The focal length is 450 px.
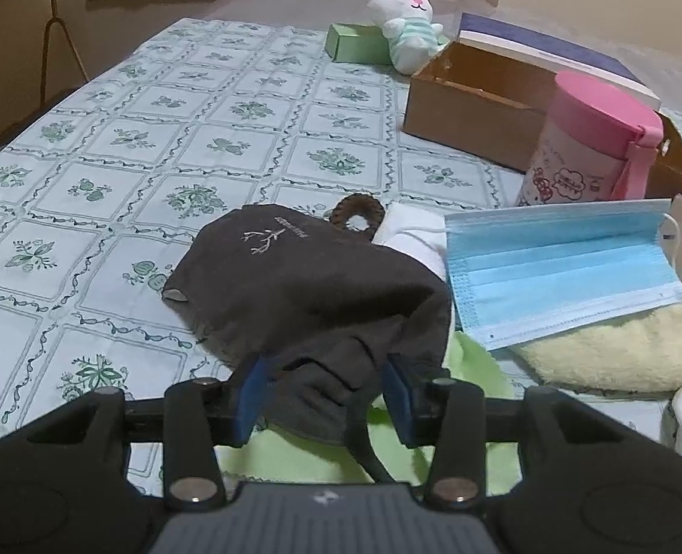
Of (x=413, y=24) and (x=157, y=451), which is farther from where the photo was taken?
(x=413, y=24)

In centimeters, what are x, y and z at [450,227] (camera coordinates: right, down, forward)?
(6.8, -3.0, 27.2)

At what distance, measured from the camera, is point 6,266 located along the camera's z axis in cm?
25.8

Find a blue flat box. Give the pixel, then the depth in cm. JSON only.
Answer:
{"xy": [546, 54], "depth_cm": 60.7}

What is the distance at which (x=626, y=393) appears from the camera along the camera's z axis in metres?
0.241

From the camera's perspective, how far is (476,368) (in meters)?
0.226

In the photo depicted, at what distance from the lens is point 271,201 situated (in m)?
0.343

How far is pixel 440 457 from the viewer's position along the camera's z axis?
7.1 cm

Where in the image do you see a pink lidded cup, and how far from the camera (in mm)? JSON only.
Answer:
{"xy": [588, 144], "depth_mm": 259}

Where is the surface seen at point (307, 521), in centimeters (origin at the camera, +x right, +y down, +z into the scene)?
(-0.4, 3.4, 5.5)

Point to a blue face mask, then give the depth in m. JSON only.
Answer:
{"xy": [558, 263], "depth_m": 0.271}

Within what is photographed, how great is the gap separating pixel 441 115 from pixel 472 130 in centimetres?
3.5

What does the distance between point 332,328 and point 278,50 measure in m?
0.548

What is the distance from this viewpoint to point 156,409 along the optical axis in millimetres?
90

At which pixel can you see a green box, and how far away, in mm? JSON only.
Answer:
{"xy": [355, 42], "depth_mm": 591}

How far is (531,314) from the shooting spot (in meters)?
0.258

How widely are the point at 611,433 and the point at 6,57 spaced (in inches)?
64.42

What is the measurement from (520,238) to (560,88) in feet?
0.361

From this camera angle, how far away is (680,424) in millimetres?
203

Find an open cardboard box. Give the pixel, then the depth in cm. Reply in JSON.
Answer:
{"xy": [481, 114], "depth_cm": 40.2}

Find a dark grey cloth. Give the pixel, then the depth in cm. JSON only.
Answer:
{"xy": [313, 287], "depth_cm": 22.5}

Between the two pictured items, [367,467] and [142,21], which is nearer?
[367,467]

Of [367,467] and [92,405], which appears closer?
[92,405]
